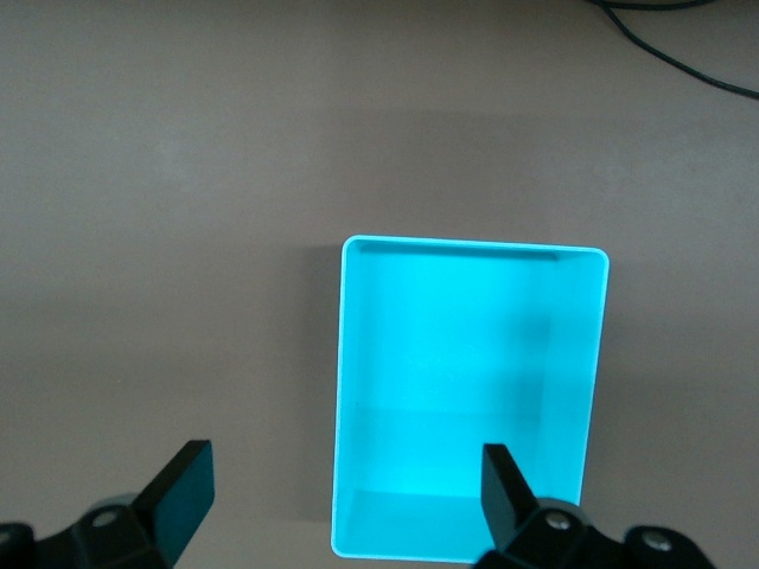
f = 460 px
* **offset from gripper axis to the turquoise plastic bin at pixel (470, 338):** Right 0.114m, down 0.041m.
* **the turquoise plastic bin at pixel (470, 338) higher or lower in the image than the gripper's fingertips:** Higher.
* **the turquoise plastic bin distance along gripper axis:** 0.354m.
